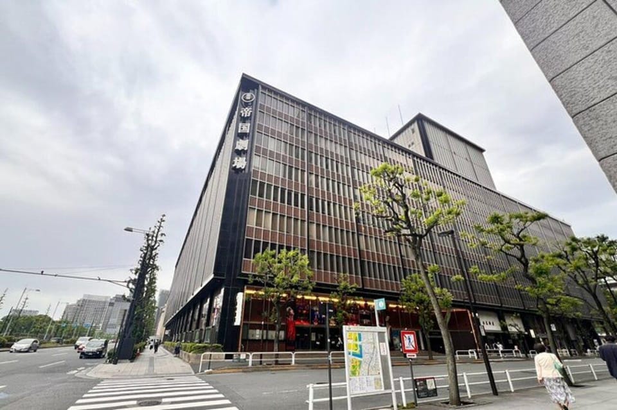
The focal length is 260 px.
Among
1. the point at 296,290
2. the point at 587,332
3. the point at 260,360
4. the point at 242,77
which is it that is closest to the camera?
the point at 260,360

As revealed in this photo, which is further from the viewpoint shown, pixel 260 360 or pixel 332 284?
pixel 332 284

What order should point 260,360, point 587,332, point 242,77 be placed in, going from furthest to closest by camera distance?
point 587,332 → point 242,77 → point 260,360

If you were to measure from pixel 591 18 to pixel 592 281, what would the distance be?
27466 millimetres

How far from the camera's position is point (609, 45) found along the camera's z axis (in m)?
2.57

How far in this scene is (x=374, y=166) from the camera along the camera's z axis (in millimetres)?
43344

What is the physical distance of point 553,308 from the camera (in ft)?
90.7

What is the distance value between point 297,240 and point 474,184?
165 feet

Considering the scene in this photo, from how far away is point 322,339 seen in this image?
92.5 ft

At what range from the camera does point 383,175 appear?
528 inches

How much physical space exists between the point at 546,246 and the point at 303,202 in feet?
218

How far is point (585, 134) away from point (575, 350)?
7041 cm

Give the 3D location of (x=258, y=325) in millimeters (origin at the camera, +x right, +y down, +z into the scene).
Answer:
(-4759, 11545, 25250)

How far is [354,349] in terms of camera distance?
7.82 meters

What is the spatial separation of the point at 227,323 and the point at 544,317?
2247cm

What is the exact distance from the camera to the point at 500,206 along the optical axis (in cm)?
6203

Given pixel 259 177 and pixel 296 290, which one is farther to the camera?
pixel 259 177

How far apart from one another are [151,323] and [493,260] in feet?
271

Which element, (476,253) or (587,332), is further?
(587,332)

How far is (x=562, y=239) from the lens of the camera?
7144cm

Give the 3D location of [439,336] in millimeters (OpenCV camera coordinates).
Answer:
(17662, 17793, 35688)

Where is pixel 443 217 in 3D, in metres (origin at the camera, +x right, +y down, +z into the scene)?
(6.46, 0.62, 12.68)

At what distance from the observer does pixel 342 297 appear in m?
25.5
